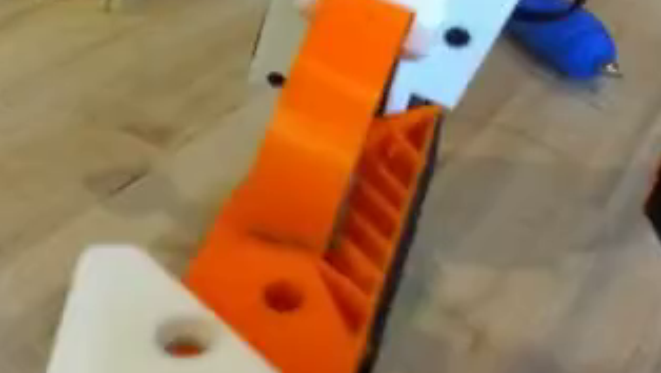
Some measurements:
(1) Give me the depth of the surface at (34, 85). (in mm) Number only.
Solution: 510
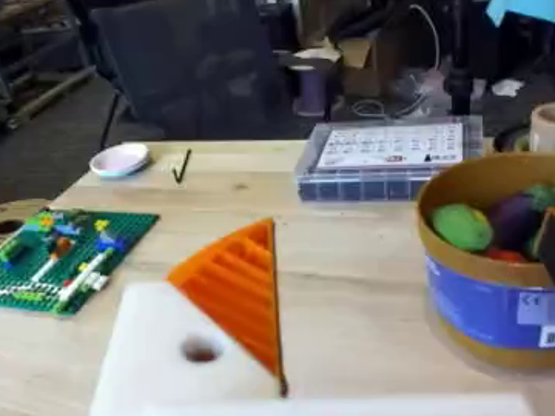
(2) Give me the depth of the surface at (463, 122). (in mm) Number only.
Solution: 626
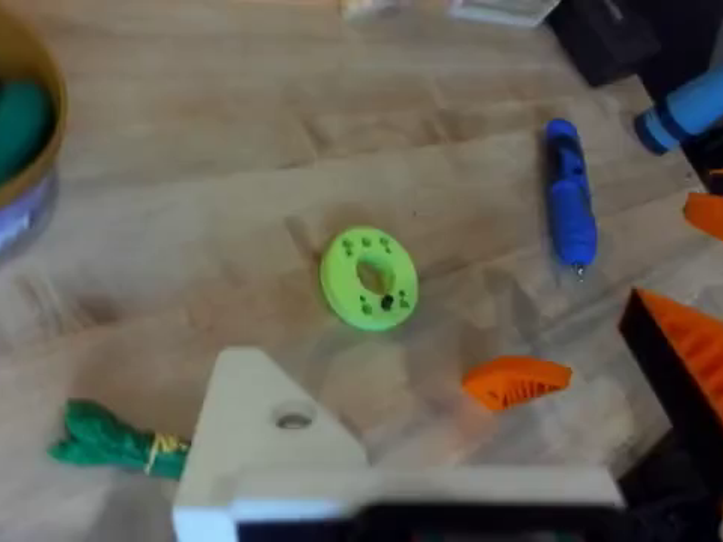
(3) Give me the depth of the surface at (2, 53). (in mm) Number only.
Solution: 320
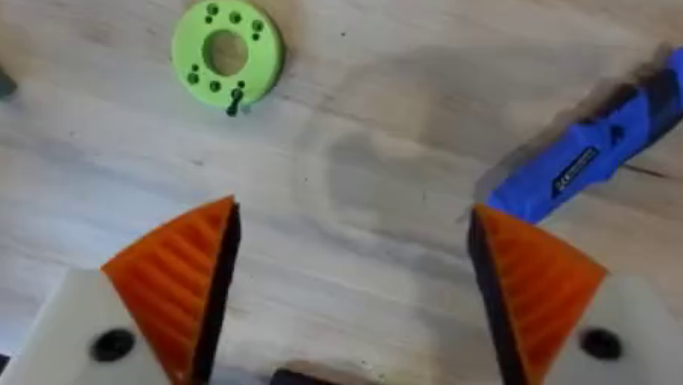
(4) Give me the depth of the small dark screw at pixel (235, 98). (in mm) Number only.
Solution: 465
